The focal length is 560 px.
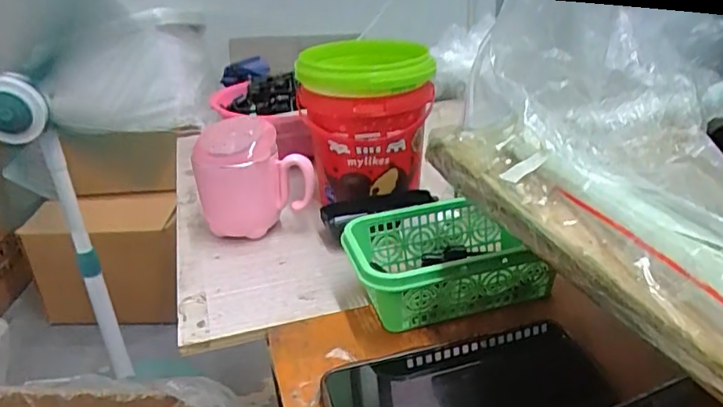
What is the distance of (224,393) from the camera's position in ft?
2.31

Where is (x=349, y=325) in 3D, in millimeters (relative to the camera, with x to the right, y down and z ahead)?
(-9, 89, 411)

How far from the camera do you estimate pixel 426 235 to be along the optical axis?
18.00 inches

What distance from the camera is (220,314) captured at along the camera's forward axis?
1.440 ft

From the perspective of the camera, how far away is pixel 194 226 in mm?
575

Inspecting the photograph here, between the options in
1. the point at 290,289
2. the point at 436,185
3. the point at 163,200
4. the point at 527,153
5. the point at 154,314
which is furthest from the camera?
the point at 154,314

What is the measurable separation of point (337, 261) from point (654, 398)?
10.35 inches

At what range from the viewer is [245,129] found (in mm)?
519

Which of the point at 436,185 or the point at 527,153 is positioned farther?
the point at 436,185

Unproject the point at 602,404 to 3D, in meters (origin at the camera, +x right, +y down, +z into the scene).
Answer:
(0.136, 0.113, 0.317)

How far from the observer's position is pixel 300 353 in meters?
0.39

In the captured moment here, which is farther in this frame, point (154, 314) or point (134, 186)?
point (154, 314)

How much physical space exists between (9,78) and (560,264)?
936 millimetres

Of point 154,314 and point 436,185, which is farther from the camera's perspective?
point 154,314

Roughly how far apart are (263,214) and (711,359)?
0.41m

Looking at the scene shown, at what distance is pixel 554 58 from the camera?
296 millimetres

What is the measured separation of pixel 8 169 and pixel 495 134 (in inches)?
71.18

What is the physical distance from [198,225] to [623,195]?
43.4cm

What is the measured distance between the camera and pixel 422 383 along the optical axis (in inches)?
16.26

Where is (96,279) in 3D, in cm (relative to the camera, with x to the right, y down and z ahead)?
(-52.2, 15.0, 110.8)

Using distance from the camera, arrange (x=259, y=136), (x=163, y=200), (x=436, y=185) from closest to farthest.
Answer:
(x=259, y=136), (x=436, y=185), (x=163, y=200)

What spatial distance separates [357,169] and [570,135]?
27.3 cm

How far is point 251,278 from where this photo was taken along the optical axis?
477mm
